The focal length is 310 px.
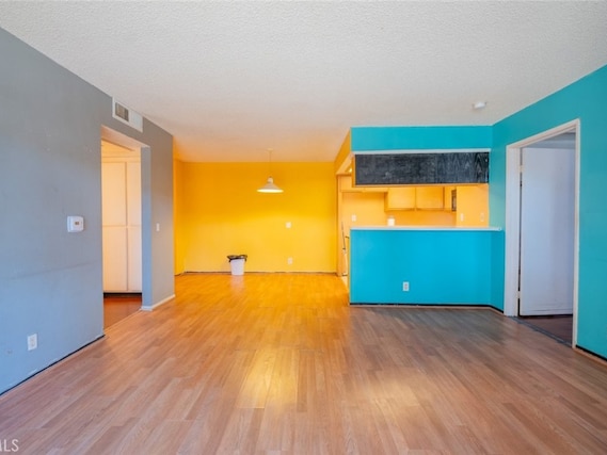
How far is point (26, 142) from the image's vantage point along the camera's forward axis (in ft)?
7.38

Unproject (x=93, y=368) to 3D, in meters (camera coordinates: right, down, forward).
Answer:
(-1.68, 1.13, 2.46)

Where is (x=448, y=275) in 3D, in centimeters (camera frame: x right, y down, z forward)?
(198, 66, 429)

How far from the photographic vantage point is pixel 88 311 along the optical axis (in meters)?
2.90

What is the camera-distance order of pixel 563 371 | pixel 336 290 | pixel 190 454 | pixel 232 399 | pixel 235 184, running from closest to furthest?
pixel 190 454 < pixel 232 399 < pixel 563 371 < pixel 336 290 < pixel 235 184

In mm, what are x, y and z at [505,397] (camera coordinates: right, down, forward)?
(1328, 1126, 2074)

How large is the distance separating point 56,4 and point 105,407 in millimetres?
2472

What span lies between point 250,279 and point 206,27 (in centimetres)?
491

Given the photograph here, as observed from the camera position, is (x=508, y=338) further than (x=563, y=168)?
No

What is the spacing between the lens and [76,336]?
9.02 feet

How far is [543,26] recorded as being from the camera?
2063 millimetres

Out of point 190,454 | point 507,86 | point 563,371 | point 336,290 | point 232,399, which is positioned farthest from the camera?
point 336,290

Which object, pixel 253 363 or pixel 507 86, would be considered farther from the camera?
pixel 507 86

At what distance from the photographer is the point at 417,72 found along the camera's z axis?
2.70 metres

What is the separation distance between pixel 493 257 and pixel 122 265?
5352mm

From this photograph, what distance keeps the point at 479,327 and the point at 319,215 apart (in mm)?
4097

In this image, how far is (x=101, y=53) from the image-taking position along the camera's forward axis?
237cm

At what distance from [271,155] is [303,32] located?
13.7 ft

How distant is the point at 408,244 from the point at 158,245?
11.3ft

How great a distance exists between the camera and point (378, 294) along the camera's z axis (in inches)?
172

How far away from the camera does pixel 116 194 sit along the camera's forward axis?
183 inches

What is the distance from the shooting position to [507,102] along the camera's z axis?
3.43 meters

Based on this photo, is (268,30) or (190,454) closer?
(190,454)
